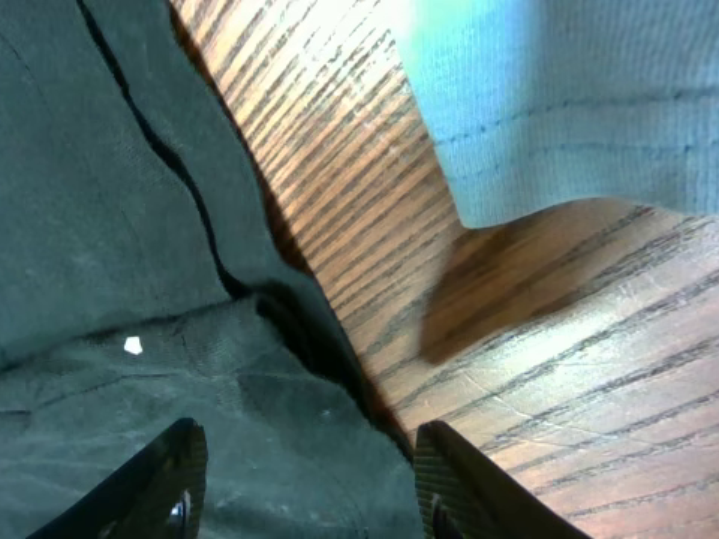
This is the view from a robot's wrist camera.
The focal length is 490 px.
What depth would a depth sensor at the camera report for the spot at (53, 198) (cm)? Number only.
=> 11.0
What depth would a depth sensor at the camera report for the spot at (348, 280) (cm)? Number only.
=> 10.4
What depth would a depth sensor at the camera report for the spot at (295, 35) (cm)? Number only.
=> 8.1
What depth would a depth sensor at the camera report for the spot at (8, 229) (cm)? Number only.
=> 11.9
What depth would a depth sensor at the camera report for the spot at (243, 35) (cm)? Number only.
=> 8.3
What depth would a depth sensor at the camera report for the spot at (256, 425) (cm)? Number only.
=> 12.8
Checking: how far is the spot at (507, 437) from my camera right now (cm)? Number only.
=> 11.6
